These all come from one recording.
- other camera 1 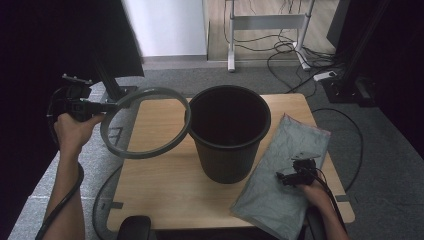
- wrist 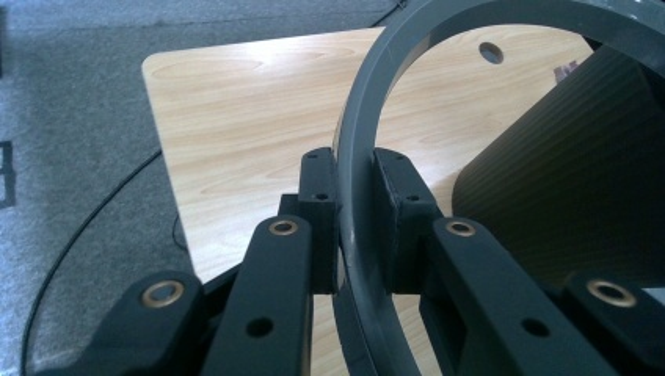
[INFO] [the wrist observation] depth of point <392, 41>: 12.8 cm.
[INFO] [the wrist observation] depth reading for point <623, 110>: 23.0 cm.
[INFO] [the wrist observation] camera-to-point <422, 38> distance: 13.5 cm.
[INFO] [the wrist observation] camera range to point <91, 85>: 105.3 cm.
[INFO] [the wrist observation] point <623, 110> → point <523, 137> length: 11.0 cm.
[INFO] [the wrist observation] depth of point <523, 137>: 33.9 cm.
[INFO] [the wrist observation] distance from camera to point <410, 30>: 13.3 cm.
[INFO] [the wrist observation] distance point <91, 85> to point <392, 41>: 123.3 cm.
